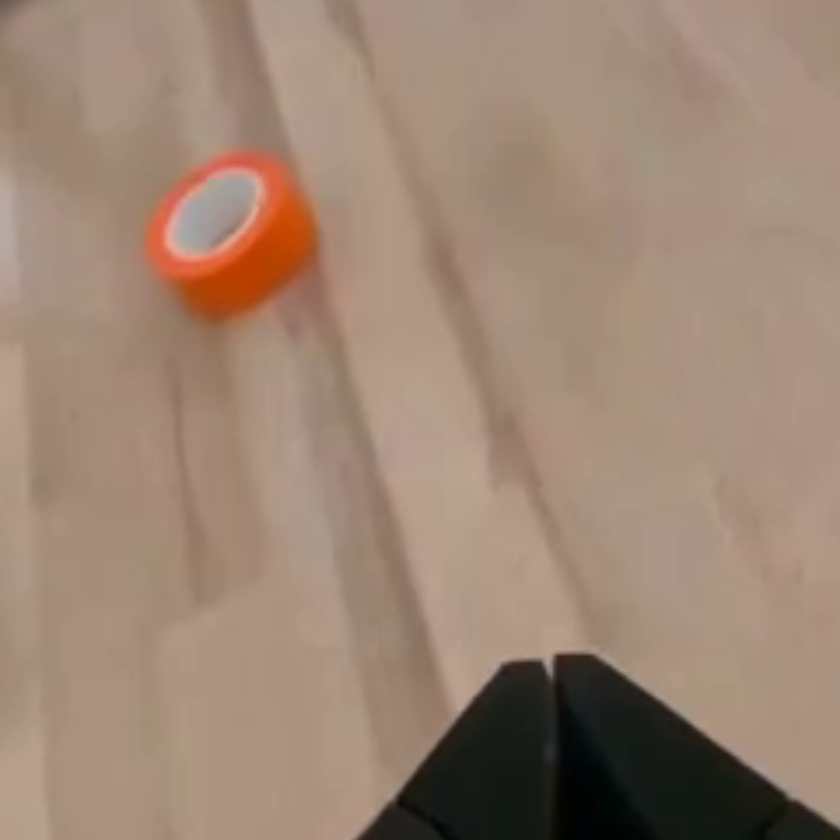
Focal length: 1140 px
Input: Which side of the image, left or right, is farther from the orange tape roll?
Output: right
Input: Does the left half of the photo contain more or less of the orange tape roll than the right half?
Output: more
